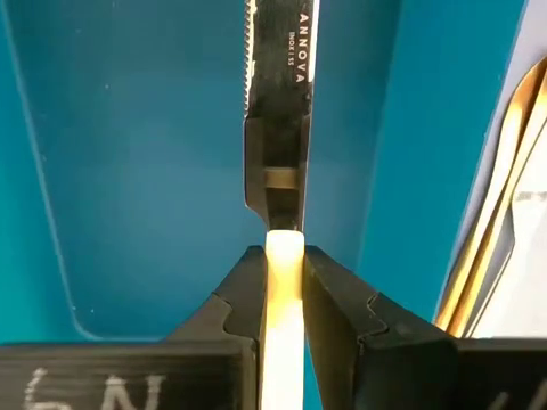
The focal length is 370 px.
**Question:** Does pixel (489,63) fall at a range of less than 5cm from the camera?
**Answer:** no

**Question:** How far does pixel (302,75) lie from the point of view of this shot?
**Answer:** 8.7cm

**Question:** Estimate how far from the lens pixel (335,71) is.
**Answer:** 17.1cm

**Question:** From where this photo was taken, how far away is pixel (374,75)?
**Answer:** 17.3cm

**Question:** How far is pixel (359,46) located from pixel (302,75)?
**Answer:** 9.6cm

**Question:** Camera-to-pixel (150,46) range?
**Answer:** 16.2cm

